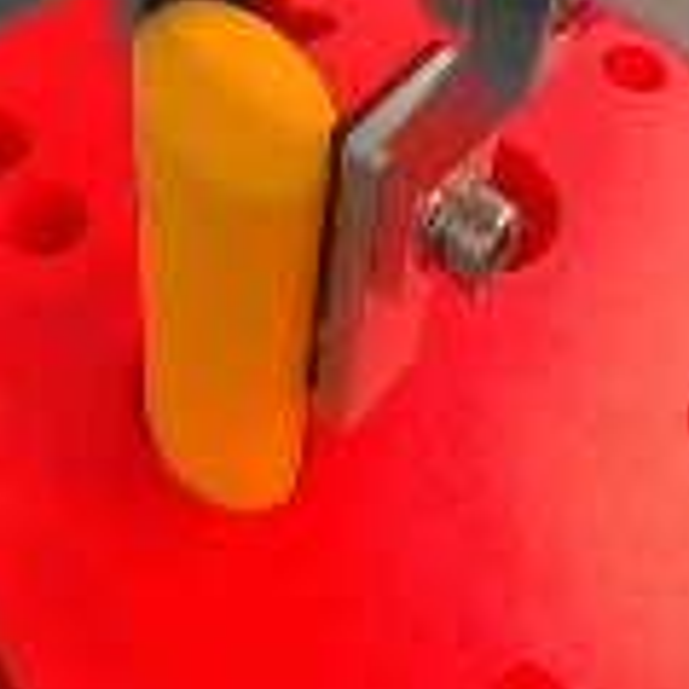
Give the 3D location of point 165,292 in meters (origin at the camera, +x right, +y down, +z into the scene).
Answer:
(-0.025, -0.006, 0.127)

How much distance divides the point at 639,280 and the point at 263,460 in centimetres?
8.4

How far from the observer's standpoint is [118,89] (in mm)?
207

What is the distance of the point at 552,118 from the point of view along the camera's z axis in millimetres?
211

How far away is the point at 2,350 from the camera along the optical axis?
6.36 inches

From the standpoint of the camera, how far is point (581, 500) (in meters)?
0.15

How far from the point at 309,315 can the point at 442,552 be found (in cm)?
3.7

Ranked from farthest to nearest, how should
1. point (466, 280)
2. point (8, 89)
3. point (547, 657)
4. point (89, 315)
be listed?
point (8, 89), point (89, 315), point (547, 657), point (466, 280)

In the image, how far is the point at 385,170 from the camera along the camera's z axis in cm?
11.2

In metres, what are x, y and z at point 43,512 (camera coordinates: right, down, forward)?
(-0.049, 0.020, 0.142)

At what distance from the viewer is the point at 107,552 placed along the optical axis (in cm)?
13.9

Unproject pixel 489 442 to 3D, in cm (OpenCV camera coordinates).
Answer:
(2.4, 1.3, 15.8)

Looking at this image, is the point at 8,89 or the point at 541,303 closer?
the point at 541,303

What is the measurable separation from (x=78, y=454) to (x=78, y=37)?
0.322 feet

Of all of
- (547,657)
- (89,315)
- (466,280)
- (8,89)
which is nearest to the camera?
(466,280)

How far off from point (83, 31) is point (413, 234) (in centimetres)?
13.5

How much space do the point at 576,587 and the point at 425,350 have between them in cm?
4.3

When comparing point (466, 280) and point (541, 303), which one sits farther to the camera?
point (541, 303)

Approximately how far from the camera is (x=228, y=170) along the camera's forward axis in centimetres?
11.3

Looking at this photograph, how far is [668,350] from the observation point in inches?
6.89

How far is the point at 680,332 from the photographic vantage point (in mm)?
178

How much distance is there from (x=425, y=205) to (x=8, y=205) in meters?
0.11

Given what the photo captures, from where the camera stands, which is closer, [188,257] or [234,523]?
[188,257]
